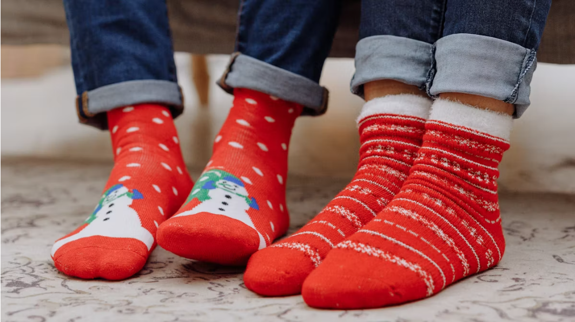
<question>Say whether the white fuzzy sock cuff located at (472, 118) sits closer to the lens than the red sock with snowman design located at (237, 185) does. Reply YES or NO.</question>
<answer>YES</answer>
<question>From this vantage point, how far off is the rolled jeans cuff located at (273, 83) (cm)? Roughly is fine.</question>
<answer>112cm</answer>
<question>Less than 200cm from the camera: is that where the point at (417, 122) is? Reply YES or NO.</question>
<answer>YES</answer>
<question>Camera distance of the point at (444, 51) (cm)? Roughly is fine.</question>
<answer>95cm</answer>
